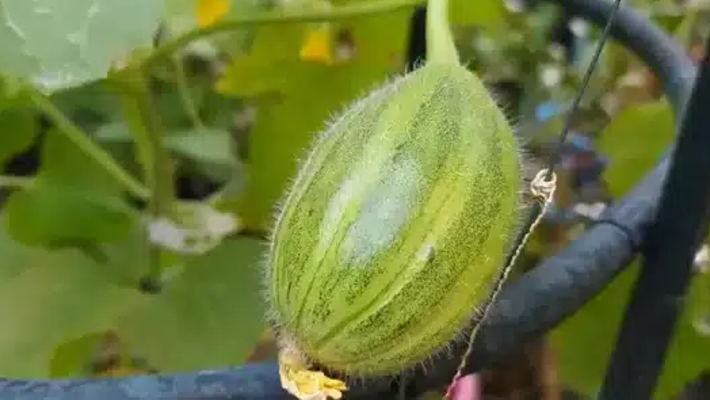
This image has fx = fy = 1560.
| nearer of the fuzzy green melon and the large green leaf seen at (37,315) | the fuzzy green melon |
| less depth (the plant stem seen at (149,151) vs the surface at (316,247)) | the surface at (316,247) |
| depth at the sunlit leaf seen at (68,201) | 0.62 m |
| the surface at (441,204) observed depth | 0.38 m |
